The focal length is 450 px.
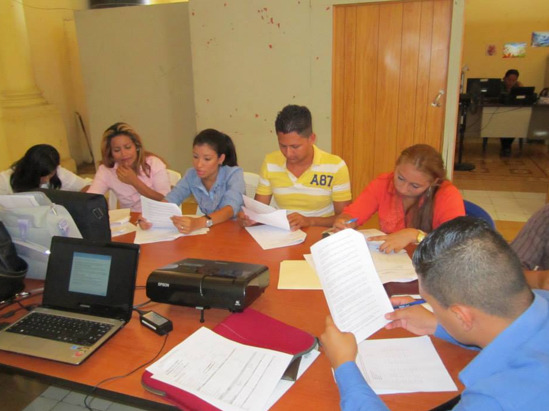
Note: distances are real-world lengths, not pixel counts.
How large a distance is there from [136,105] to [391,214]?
395cm

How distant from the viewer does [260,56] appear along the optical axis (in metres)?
4.19

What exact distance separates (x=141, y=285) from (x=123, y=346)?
1.26ft

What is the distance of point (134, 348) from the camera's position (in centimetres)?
123

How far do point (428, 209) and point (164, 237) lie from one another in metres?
1.19

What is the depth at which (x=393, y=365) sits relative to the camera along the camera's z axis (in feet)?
3.70

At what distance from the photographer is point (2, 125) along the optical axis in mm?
5373

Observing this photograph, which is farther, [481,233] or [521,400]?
[481,233]

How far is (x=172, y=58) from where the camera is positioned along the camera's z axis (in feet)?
16.2

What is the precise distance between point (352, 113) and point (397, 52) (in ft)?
2.10

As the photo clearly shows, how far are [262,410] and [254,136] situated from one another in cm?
367

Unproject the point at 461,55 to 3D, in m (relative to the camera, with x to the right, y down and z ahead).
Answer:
(1.58, -1.27, 3.80)

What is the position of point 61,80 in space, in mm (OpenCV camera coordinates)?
(-3088, -1815, 6498)

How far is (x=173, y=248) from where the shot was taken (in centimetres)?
194

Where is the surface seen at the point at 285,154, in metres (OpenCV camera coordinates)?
(0.05, -0.26, 2.32)

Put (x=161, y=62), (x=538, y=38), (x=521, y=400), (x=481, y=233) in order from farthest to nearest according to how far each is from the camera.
(x=538, y=38)
(x=161, y=62)
(x=481, y=233)
(x=521, y=400)

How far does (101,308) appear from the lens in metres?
1.37

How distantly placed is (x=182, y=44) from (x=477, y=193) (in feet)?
12.2

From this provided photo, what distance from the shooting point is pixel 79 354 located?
1.19m

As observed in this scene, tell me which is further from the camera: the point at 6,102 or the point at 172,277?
the point at 6,102

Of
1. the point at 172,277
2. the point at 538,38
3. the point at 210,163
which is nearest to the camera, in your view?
the point at 172,277

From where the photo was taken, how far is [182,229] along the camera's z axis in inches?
82.6

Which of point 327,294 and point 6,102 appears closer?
point 327,294
